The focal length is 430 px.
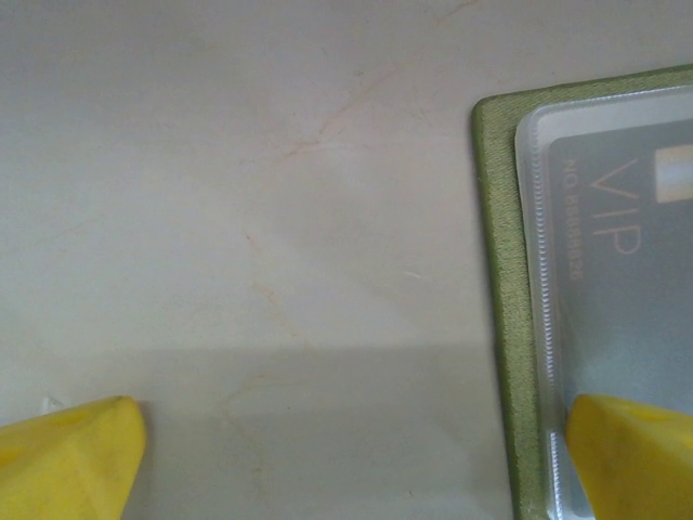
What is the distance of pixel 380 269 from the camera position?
0.316 feet

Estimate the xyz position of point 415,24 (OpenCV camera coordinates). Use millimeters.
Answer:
(15, -50, 90)

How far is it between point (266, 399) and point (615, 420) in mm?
72

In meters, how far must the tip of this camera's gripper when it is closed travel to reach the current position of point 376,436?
0.012

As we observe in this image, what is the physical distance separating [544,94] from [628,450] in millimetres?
72

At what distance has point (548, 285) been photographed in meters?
0.095

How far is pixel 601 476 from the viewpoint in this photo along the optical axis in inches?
3.23

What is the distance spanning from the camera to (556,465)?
0.099 metres

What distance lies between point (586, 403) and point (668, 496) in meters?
0.022

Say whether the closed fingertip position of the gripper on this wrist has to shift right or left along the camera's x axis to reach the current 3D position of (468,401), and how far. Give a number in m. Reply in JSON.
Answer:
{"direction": "right", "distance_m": 0.027}

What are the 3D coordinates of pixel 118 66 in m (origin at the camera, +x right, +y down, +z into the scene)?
(-0.049, -0.041, 0.090)

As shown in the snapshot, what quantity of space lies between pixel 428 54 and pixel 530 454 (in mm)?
93

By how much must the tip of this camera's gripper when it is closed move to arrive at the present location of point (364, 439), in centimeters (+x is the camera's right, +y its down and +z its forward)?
(0.3, 0.8, 0.7)

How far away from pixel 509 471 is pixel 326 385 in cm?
4.9

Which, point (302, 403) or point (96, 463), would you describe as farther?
point (302, 403)

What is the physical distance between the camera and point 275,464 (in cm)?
10.1

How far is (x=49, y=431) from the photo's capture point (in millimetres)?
75

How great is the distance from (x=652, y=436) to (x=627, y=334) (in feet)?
0.098

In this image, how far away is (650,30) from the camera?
0.091 m

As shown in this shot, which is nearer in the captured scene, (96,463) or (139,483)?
(96,463)

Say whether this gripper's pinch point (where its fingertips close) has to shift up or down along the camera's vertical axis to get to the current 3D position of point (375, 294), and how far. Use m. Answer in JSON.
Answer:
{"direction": "up", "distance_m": 0.027}

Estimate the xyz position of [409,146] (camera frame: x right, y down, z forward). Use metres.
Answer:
(0.014, -0.025, 0.093)

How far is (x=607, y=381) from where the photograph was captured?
0.097m

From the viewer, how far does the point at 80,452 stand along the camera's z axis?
0.075 metres
